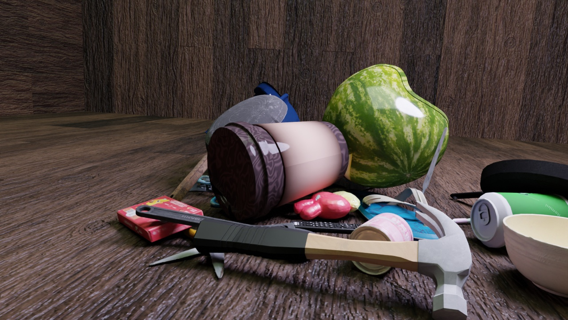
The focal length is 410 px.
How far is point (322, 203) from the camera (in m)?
0.73
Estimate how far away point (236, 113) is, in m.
0.83
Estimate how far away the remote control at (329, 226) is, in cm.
69.2
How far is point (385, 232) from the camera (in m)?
0.52
